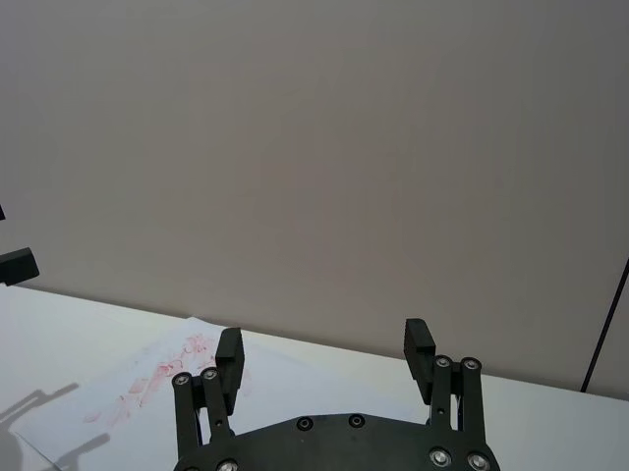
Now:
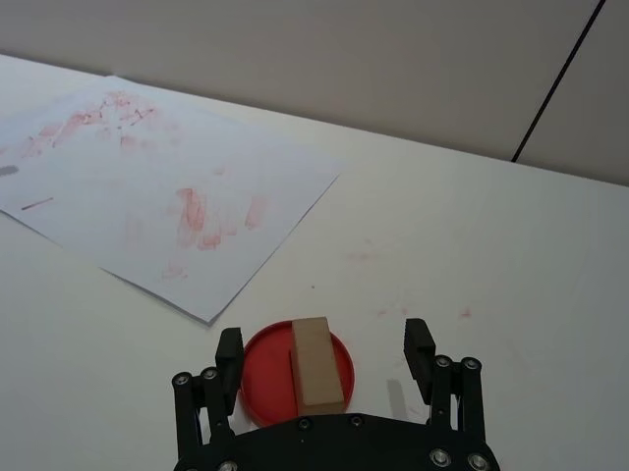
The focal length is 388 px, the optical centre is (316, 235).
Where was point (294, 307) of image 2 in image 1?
out of view
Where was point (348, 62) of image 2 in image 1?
[403, 306]
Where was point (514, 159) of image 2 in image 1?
[583, 389]
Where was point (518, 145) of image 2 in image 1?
[584, 376]
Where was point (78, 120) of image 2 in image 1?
[162, 372]
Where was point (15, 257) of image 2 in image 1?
out of view
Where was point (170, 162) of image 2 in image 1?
[243, 419]
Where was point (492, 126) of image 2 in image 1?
[552, 358]
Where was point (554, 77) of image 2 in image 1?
[606, 315]
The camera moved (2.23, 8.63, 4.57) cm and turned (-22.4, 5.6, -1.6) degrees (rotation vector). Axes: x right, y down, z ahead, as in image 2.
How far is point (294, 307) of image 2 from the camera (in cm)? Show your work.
Same point in image 1: out of view, so can't triangulate
Depth by eye ≈ 26.6 cm
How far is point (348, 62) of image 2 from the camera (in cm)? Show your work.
Same point in image 1: (403, 306)
Lens distortion: small
Corrected for the turn = (403, 306) rotated by (22.4, -5.6, 1.6) degrees = (364, 154)
Disparity in y = 154 − 62 = 92 px
Pixels from centre = 154 − 235 = -81 px
Depth = (focal length × move down − pixels from centre × move ahead) ÷ disparity = (388 × 8.63 − (-81) × 4.57) ÷ 92 = (3348.44 − (-370.17)) ÷ 92 = 3718.61 ÷ 92 = 40.4 cm
